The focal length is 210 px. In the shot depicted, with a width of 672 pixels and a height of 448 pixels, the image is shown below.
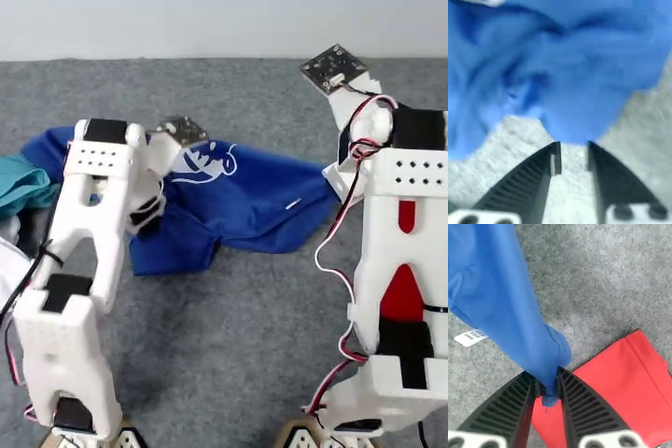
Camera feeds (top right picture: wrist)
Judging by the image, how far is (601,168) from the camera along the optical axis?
106 millimetres

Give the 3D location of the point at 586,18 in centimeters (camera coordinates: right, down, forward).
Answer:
(1.7, -5.9, 13.3)

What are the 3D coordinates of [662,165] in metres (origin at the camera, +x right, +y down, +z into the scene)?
(0.095, 0.050, 0.191)

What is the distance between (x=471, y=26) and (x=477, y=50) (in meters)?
0.01

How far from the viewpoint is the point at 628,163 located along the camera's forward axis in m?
0.19

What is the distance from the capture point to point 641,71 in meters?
0.15

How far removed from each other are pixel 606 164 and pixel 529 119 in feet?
0.26

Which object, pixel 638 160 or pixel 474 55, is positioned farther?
pixel 638 160

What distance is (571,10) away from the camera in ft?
0.43

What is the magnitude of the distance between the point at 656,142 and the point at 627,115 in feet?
0.13

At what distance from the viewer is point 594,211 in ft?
0.71

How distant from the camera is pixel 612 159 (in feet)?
0.38

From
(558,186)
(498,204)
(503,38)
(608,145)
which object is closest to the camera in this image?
(498,204)

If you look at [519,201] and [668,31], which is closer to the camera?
[519,201]

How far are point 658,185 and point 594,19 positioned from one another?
16.5cm

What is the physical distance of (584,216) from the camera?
219mm

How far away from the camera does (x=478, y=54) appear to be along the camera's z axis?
0.14 meters

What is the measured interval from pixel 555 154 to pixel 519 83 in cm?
5.4

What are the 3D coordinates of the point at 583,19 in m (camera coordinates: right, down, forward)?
(0.015, -0.059, 0.132)

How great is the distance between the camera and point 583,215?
21.9 centimetres

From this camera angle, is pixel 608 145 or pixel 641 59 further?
pixel 608 145

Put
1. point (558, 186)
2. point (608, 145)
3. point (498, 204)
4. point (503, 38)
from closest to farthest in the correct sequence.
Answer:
point (498, 204) → point (503, 38) → point (608, 145) → point (558, 186)

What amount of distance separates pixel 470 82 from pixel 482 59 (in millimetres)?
18
